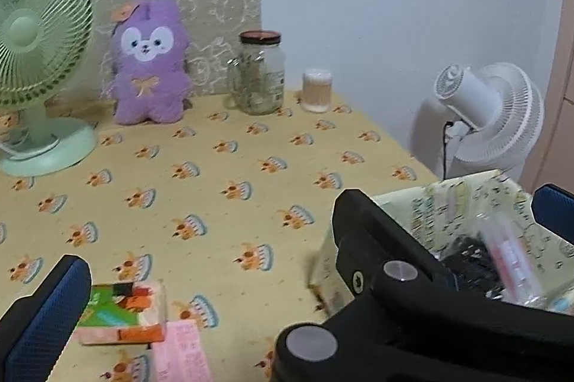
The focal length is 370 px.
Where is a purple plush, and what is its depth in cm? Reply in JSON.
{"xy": [150, 62], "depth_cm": 58.3}
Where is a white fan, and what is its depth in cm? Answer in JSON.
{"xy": [492, 115], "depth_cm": 68.5}
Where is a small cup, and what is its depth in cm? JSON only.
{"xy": [317, 91], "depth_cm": 65.2}
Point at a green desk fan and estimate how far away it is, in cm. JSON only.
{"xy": [16, 56], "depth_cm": 36.0}
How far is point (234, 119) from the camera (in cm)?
63.7
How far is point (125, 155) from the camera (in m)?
0.528
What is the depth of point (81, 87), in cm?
67.5
